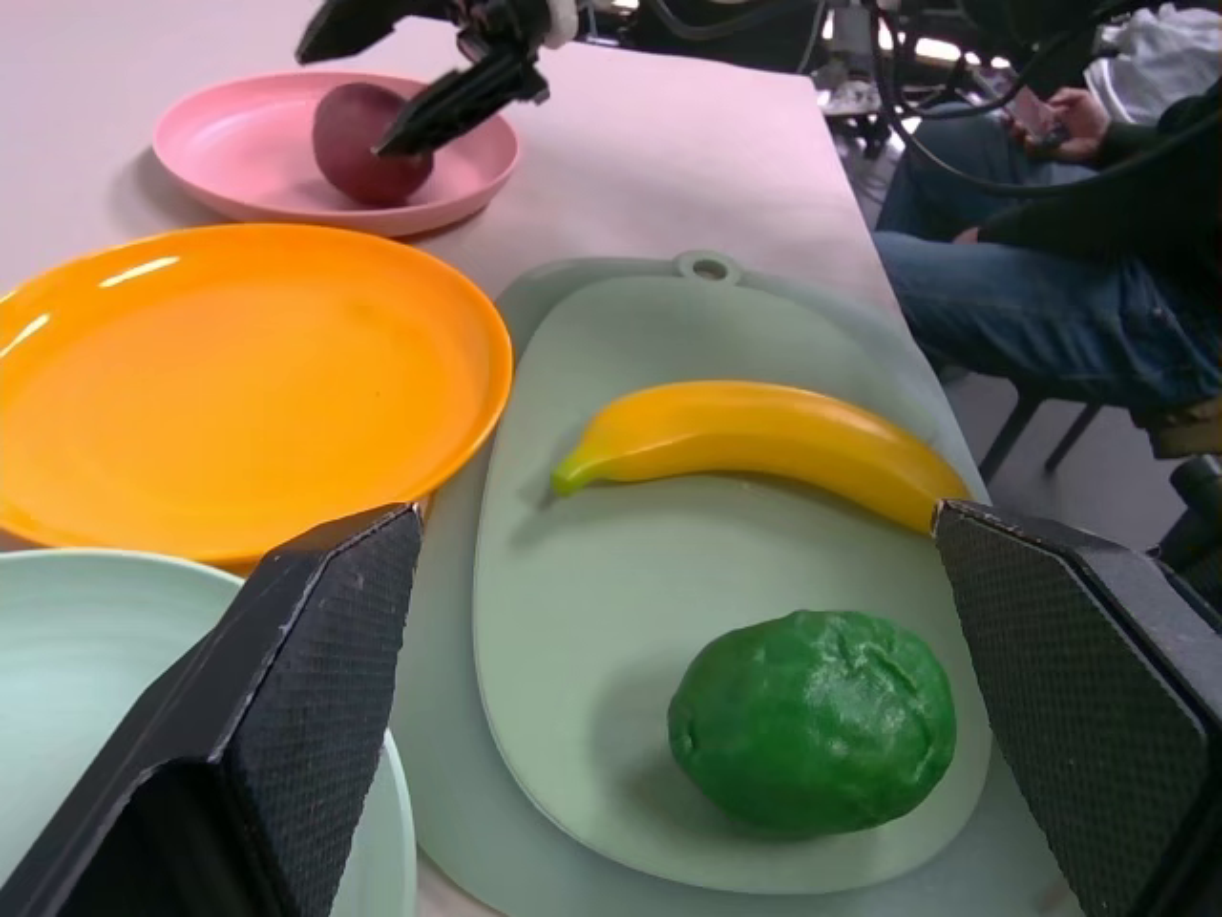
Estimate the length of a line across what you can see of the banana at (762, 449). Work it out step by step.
Actual size ≈ 13.7 cm
Edge pixels: (584, 430), (954, 470)
Apparent size = √((954 − 584)² + (470 − 430)²) = 372 px
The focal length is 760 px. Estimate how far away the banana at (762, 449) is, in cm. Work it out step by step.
Depth = focal length × actual size ÷ apparent size = 760 × 13.7 ÷ 372 = 28.0 cm
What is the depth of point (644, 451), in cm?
26.7
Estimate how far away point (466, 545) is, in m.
0.249
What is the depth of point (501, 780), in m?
0.195
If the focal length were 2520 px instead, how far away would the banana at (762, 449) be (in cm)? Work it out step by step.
Depth = focal length × actual size ÷ apparent size = 2520 × 13.7 ÷ 372 = 92.8 cm
